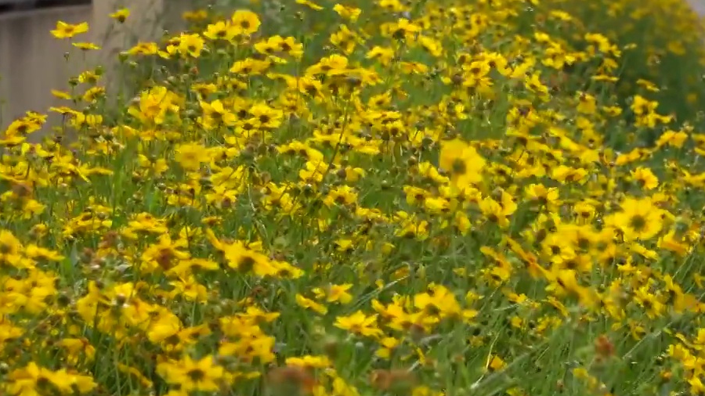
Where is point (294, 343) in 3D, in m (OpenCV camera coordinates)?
(-0.11, 0.27, 3.58)

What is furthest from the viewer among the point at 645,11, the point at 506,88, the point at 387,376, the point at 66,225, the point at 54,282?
the point at 645,11

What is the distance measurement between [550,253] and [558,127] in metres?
2.39

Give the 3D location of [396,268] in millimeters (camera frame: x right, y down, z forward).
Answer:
(96, 151, 4091)

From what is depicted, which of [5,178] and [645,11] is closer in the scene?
[5,178]

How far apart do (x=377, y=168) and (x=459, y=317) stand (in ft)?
6.11

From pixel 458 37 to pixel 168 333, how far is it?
4.30m

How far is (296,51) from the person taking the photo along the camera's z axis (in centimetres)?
465

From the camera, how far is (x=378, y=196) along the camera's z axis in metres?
4.71

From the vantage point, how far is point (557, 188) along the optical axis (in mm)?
4537

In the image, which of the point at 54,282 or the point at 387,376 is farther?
the point at 54,282

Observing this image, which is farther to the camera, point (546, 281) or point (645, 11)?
point (645, 11)

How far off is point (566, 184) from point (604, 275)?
0.86 metres

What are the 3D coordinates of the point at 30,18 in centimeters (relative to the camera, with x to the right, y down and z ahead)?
(-141, -79, 832)

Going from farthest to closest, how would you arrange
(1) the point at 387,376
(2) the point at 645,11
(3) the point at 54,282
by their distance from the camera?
(2) the point at 645,11 > (3) the point at 54,282 > (1) the point at 387,376

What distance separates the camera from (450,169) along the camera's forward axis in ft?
10.8

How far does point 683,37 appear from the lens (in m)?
11.5

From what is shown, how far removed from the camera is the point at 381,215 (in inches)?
160

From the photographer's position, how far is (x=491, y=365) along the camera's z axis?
3557mm

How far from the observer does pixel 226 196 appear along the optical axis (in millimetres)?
3753

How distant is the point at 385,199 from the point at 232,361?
1943 millimetres

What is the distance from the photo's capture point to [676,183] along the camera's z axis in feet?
17.5

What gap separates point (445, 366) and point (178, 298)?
0.72 m
